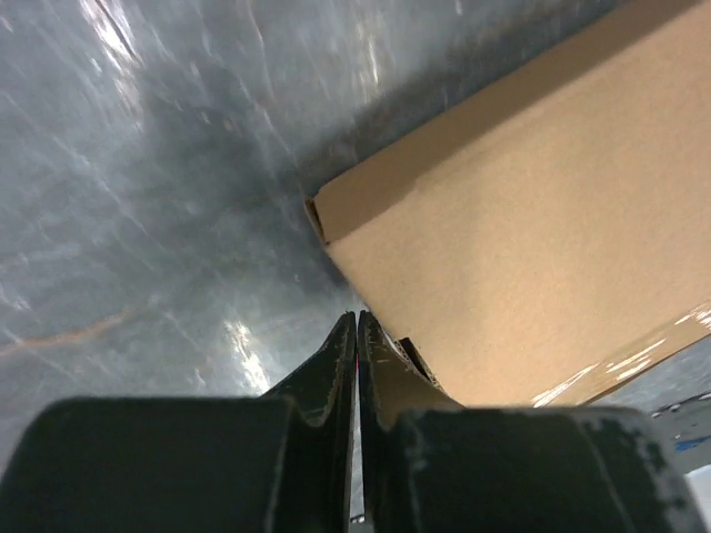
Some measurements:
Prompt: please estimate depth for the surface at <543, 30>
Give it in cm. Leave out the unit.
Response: 12.2

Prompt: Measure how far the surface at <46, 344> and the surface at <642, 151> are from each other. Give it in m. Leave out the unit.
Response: 0.185

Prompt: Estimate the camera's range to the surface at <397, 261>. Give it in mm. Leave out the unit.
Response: 117

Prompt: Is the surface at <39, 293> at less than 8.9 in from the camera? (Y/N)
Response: Y

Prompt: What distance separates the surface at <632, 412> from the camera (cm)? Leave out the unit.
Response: 3.3

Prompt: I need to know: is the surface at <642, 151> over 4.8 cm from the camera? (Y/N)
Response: Y

